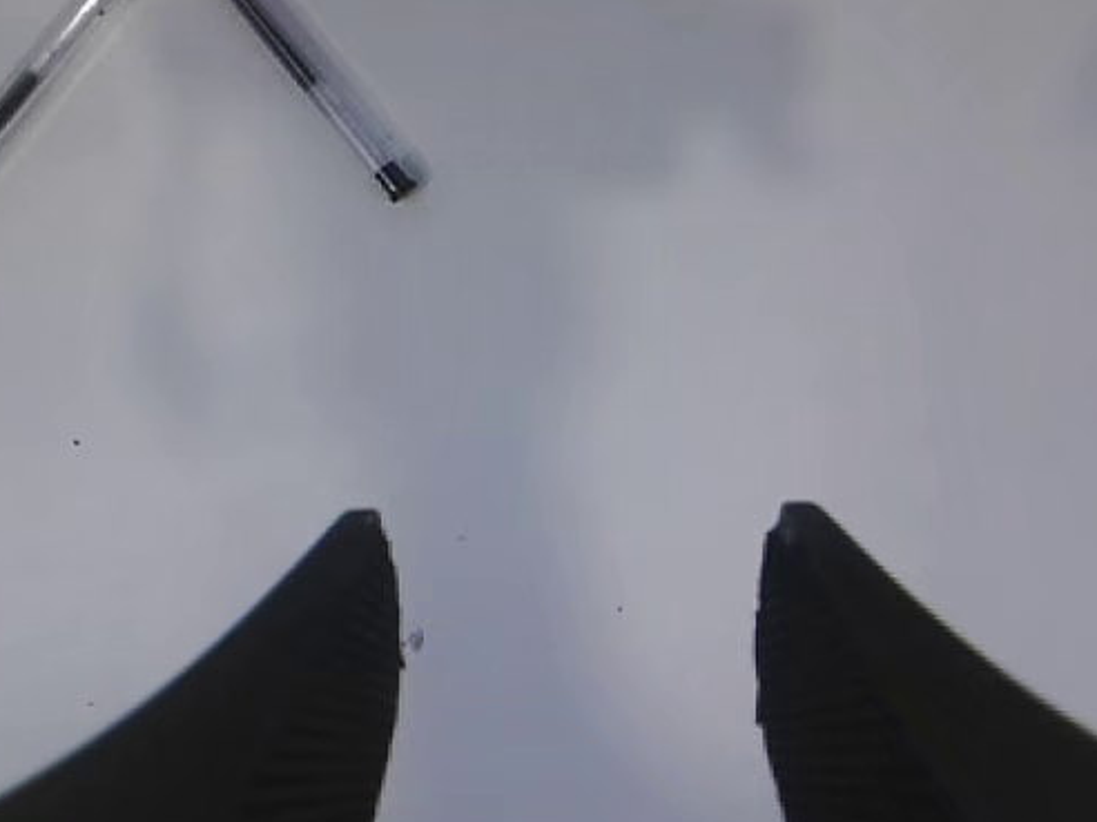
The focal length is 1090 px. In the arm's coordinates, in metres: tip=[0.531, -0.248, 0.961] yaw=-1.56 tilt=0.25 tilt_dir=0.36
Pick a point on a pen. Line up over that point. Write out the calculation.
Pen: pixel (331, 90)
Spot straight below the gripper: (612, 286)
Error right in the picture ~ -0.074 m
Error up in the picture ~ 0.051 m
Picture right, in the arm's axes = (cos(yaw), sin(yaw)) = (cos(-1.56), sin(-1.56)) = (0.011, -1.000)
Picture up, in the arm's axes = (-sin(yaw), cos(yaw)) = (1.000, 0.011)
Move = error right * picture right + error up * picture up = -0.074 * (0.011, -1.000) + 0.051 * (1.000, 0.011) = (0.050, 0.075) m
New position = tip + move = (0.531, -0.248) + (0.050, 0.075) = (0.581, -0.173) m
Length of the move = sqrt(0.050**2 + 0.075**2) = 0.090 m
Lined up to begin with (within 0.02 m)? 0.090 >= 0.02, so no
